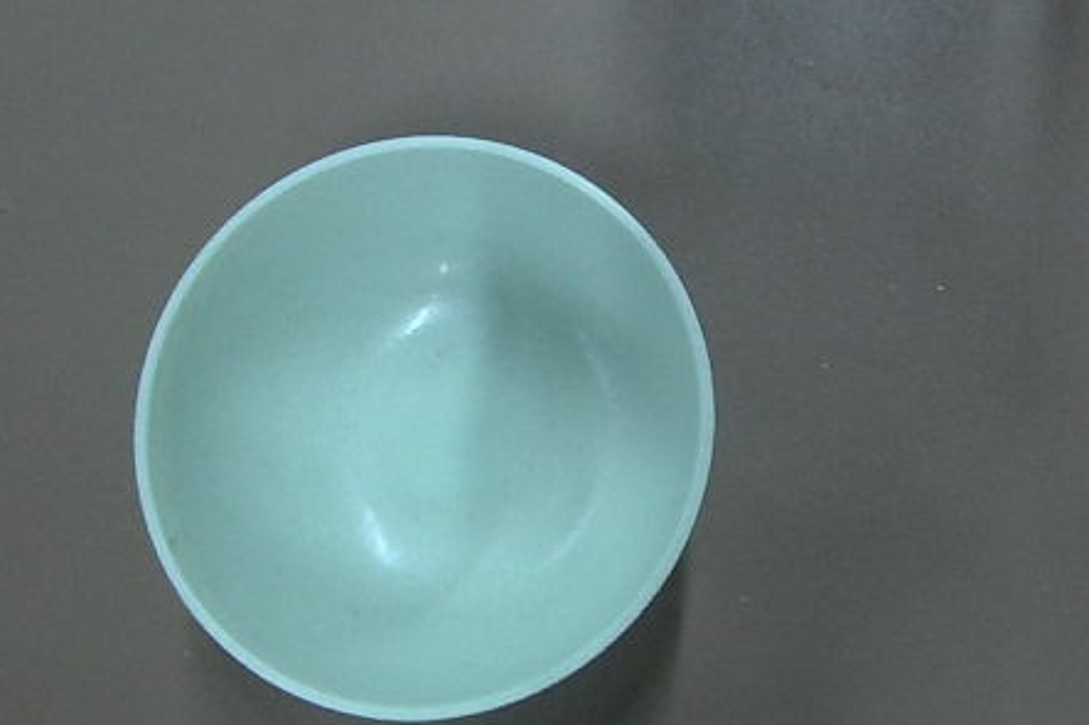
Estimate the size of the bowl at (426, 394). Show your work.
Real span ≈ 13.4 cm
Opposite edges: (424, 138), (424, 718)
Span in the image = 718 − 138 = 580 px
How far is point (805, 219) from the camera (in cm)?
31.7
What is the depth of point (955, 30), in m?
0.32
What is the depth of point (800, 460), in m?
0.31
